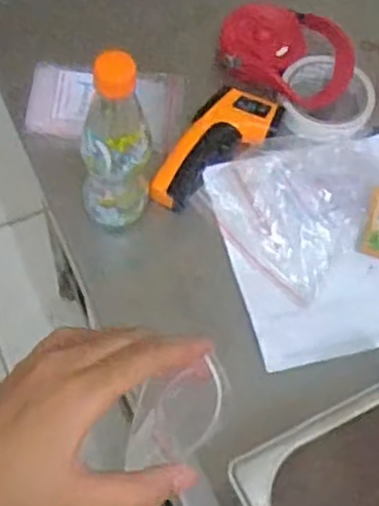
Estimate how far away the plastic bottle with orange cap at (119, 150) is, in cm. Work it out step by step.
Opposite edges: (115, 50), (115, 228)
Real span ≈ 14.7 cm
Apparent span = 228 - 50 = 178 px
Focal length ≈ 720 px
Depth = focal length * real span / apparent span = 720 * 14.7 / 178 = 59.5 cm
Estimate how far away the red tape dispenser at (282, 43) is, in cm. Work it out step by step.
Opposite edges: (223, 21), (352, 80)
Real span ≈ 15.0 cm
Apparent span = sqrt((352 - 223)^2 + (80 - 21)^2) = 142 px
Depth = focal length * real span / apparent span = 720 * 15.0 / 142 = 76.1 cm
